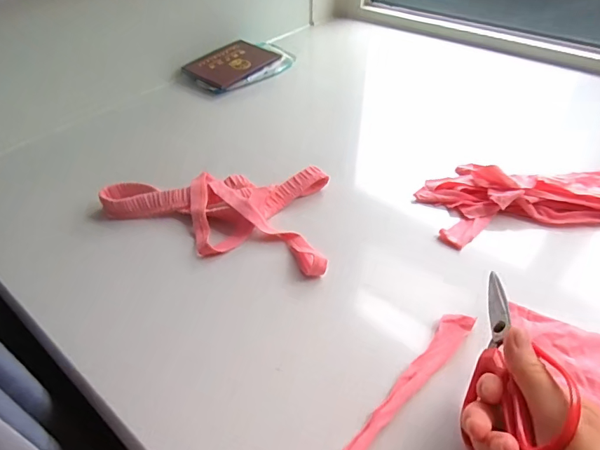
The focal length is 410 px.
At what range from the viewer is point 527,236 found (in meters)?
1.063

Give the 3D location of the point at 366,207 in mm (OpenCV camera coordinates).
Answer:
(224, -60, 1367)

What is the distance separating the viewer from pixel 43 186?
60.4 centimetres

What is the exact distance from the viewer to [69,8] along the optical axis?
517mm

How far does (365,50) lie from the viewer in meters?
1.115

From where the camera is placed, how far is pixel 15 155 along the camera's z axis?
0.549m

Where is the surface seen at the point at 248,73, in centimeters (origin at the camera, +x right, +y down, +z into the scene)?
(-8.7, -25.5, 68.8)

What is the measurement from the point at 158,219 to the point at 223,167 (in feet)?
2.060

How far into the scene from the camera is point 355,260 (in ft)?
4.634

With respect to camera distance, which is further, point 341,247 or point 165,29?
point 341,247

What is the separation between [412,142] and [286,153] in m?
0.382

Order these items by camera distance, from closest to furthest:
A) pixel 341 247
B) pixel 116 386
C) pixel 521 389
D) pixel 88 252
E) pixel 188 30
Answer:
pixel 521 389
pixel 88 252
pixel 116 386
pixel 188 30
pixel 341 247

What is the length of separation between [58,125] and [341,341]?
1.131 meters

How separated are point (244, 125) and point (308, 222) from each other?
0.457 metres

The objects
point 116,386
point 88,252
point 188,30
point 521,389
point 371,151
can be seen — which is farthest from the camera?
point 371,151

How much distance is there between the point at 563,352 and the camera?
0.328 metres

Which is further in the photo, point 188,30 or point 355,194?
point 355,194

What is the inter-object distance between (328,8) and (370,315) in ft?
3.137

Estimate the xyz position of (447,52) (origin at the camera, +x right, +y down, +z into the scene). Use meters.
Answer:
(0.384, -0.450, 1.066)

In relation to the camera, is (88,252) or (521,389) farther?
(88,252)

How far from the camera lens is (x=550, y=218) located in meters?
0.442

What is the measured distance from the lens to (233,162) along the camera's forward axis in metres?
1.086

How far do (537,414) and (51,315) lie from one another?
0.515m
